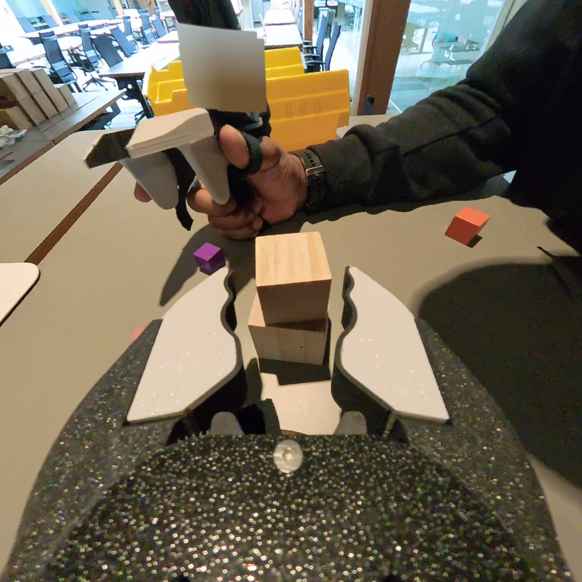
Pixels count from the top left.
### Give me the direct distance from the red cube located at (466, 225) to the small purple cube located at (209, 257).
About 26.1 centimeters, straight-line.

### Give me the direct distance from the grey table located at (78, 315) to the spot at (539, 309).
About 40.7 centimeters, straight-line.

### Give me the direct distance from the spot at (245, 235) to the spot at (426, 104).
About 26.6 centimeters, straight-line.

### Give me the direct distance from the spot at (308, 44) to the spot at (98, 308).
About 524.0 centimeters, straight-line.

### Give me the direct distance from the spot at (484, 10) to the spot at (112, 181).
About 395.7 centimeters, straight-line.

